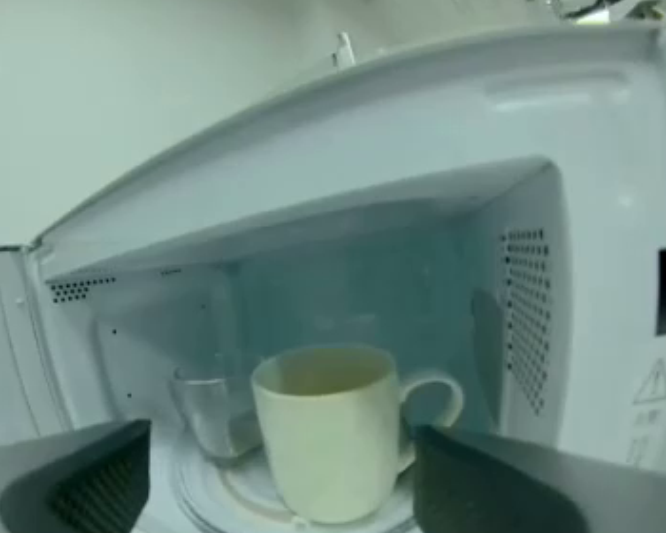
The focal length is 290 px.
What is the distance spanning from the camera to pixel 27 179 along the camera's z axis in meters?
0.521

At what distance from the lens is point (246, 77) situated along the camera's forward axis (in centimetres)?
113.8

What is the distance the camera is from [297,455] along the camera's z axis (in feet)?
0.446

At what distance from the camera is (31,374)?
0.128m

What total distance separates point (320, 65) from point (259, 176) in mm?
1635

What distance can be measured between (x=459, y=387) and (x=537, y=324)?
0.266 ft

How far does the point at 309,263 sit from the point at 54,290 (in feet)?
0.936

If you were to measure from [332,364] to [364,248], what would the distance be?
191 millimetres

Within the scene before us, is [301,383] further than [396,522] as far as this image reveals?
Yes

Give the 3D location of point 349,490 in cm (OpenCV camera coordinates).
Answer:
(1.3, 12.2, 13.3)

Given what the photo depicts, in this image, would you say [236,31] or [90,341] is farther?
[236,31]

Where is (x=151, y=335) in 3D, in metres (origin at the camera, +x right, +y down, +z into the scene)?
(-0.180, 0.069, 0.244)

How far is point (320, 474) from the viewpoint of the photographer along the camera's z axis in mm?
133

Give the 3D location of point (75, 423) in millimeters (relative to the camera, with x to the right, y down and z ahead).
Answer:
(-197, 123, 149)

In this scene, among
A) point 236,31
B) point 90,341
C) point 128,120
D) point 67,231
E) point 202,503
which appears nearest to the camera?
point 67,231

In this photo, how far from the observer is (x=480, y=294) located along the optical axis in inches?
8.45

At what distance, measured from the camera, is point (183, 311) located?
0.970 feet

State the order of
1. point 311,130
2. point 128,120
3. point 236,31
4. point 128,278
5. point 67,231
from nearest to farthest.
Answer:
point 311,130 < point 67,231 < point 128,278 < point 128,120 < point 236,31

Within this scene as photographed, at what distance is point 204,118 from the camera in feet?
3.190

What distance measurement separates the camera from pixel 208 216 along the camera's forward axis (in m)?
0.091

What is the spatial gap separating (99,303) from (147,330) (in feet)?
0.204

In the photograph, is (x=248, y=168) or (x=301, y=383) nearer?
(x=248, y=168)
